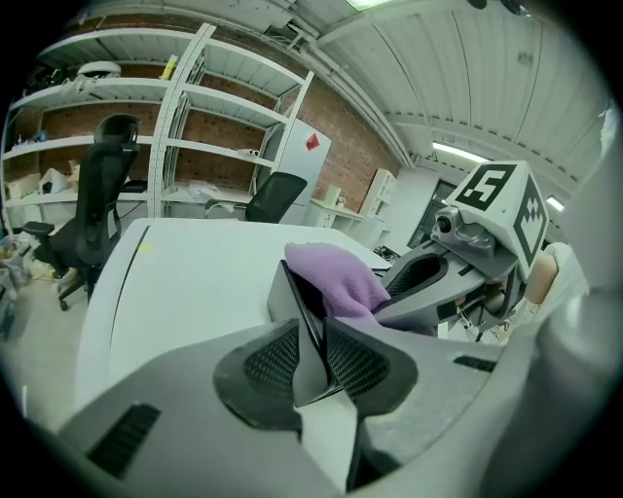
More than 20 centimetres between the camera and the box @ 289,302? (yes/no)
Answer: no
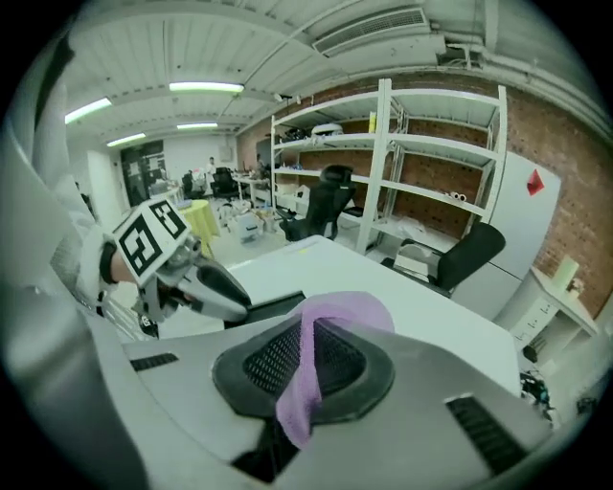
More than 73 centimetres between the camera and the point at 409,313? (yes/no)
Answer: no
